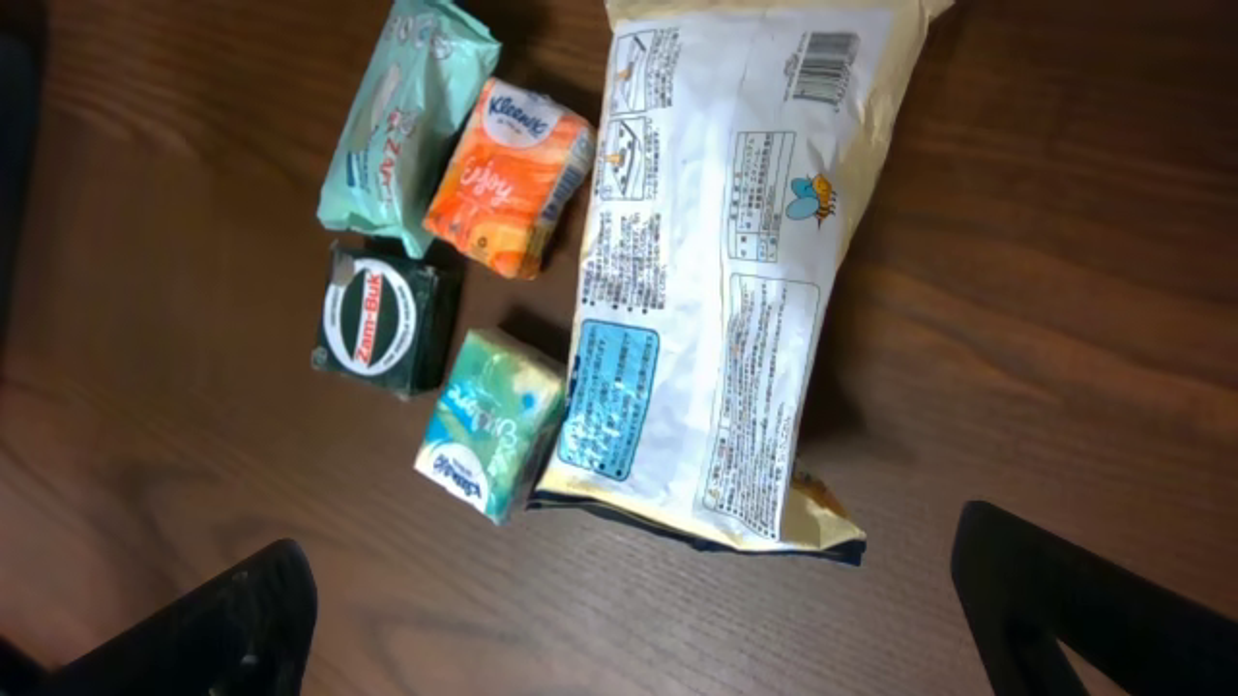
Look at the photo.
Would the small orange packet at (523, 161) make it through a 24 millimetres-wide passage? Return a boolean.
False
